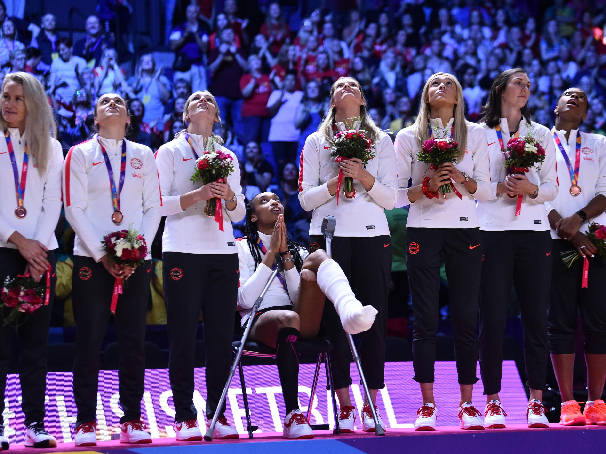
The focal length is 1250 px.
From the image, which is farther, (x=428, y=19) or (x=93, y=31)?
(x=428, y=19)

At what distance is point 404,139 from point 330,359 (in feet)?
5.28

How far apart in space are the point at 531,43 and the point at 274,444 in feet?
51.8

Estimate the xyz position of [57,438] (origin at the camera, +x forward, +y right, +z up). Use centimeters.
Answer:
(823, -162, -140)

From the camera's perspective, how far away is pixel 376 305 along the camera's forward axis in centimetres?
777

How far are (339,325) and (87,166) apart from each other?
191cm

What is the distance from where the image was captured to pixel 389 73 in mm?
19187

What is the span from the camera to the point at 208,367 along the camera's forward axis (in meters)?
7.64

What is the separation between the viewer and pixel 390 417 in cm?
914

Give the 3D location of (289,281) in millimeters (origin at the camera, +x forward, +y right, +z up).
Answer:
(8477, -91, -372)

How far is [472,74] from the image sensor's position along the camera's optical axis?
63.6 ft

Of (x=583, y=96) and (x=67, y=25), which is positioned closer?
(x=583, y=96)

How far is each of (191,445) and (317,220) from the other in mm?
2363

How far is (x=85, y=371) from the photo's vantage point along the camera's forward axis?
6.89m

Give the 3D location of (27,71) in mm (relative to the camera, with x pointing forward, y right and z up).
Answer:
(16062, -3544, 1999)

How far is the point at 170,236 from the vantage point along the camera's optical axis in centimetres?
786

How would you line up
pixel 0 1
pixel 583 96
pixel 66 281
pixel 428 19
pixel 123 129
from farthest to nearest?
pixel 428 19
pixel 0 1
pixel 66 281
pixel 583 96
pixel 123 129

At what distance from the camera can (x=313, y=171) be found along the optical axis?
27.4 feet

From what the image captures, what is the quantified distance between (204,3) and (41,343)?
41.9 feet

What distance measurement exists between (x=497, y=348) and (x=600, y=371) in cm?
93

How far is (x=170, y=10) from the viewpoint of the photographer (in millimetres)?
18641

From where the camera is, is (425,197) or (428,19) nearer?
(425,197)

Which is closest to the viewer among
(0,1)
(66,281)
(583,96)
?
(583,96)
